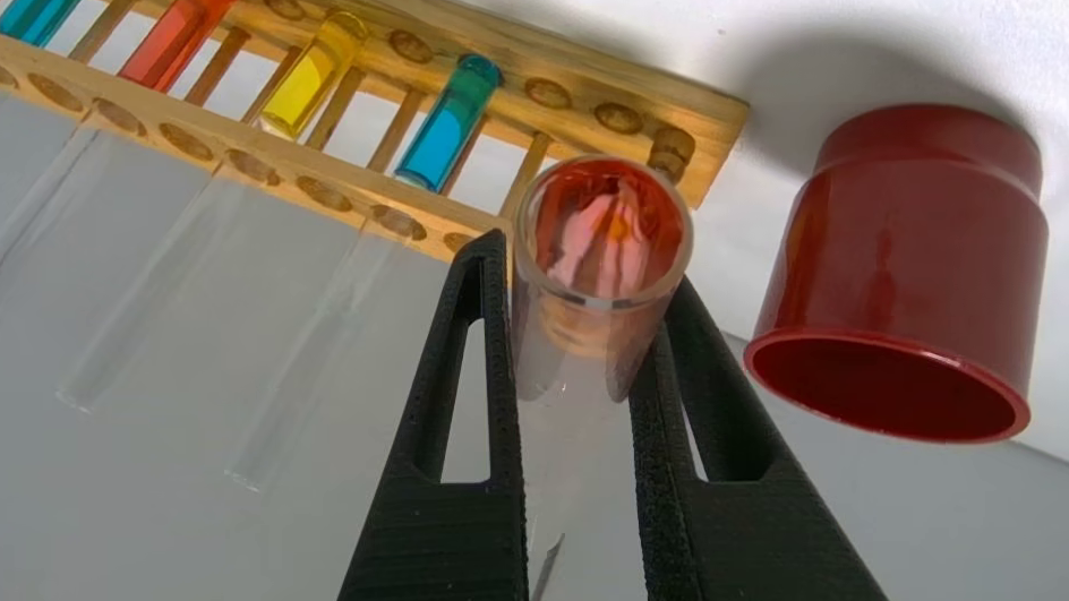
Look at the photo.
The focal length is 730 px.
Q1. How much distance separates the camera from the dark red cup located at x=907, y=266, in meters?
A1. 0.207

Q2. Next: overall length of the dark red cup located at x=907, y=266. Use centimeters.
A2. 11.5

